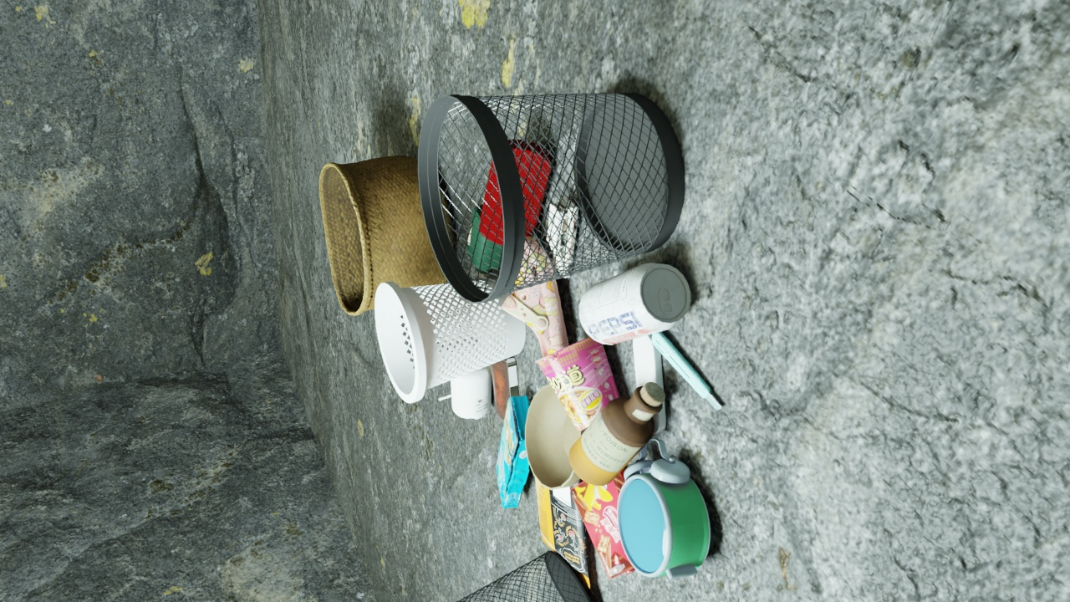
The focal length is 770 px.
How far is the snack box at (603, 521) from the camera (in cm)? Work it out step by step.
Edge pixels: (596, 485), (608, 577)
Physical size ~ 12.8 cm
Size in pixels = sqrt((608 - 596)**2 + (577 - 485)**2) = 93 px
Distance from the camera = focal length * physical size / size in pixels = 770 * 12.8 / 93 = 106.0 cm
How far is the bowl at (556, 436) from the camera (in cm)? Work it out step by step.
Edge pixels: (549, 385), (549, 488)
Physical size ~ 15.1 cm
Size in pixels = 488 - 385 = 103 px
Distance from the camera = focal length * physical size / size in pixels = 770 * 15.1 / 103 = 112.9 cm
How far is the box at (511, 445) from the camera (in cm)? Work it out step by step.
Edge pixels: (513, 395), (513, 508)
Physical size ~ 19.2 cm
Size in pixels = 508 - 395 = 113 px
Distance from the camera = focal length * physical size / size in pixels = 770 * 19.2 / 113 = 130.8 cm
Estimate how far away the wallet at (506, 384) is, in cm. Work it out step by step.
Edge pixels: (499, 361), (504, 418)
Physical size ~ 10.0 cm
Size in pixels = sqrt((504 - 499)**2 + (418 - 361)**2) = 57 px
Distance from the camera = focal length * physical size / size in pixels = 770 * 10.0 / 57 = 135.1 cm
